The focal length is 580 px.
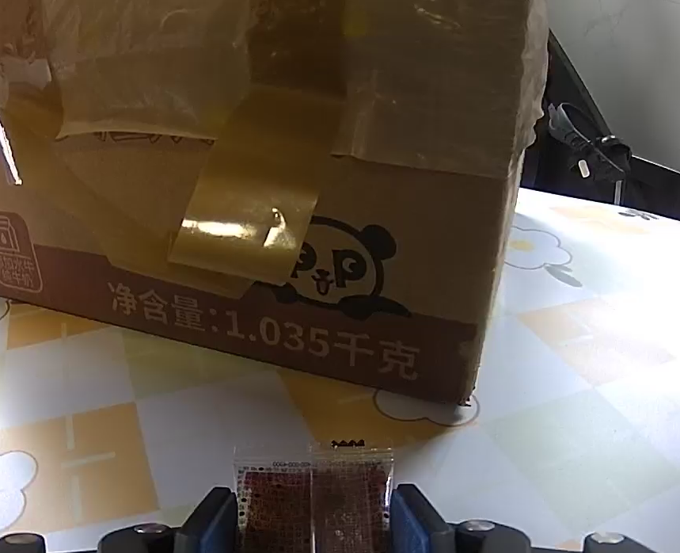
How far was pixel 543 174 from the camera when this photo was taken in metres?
0.869

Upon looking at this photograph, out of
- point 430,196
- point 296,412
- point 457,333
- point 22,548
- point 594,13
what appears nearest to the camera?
point 22,548

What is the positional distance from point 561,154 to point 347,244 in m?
0.735

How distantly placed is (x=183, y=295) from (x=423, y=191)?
0.100 m

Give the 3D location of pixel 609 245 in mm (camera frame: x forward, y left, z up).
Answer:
(336, -164, 23)

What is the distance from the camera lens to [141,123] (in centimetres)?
17.9

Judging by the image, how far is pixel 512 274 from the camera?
296 millimetres

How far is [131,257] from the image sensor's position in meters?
0.213

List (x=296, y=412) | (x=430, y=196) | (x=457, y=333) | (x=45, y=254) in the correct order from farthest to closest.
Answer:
(x=45, y=254), (x=296, y=412), (x=457, y=333), (x=430, y=196)

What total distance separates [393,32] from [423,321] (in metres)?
0.087

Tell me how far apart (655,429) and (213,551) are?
17.2 centimetres

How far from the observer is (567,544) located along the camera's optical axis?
152 millimetres

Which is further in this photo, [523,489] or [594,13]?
[594,13]

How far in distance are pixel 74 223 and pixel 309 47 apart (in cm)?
12.4

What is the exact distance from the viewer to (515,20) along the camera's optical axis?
132 millimetres

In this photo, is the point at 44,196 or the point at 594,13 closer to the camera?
the point at 44,196

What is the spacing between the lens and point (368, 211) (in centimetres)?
16.6

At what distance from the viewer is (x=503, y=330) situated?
0.250 m

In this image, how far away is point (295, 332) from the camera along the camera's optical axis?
20.0 cm

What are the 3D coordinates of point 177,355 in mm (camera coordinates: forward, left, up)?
(230, 65, -31)

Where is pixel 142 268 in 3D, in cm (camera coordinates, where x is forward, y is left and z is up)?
(21.3, 7.4, 0.4)

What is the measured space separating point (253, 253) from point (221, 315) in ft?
0.262

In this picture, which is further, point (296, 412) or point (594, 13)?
point (594, 13)
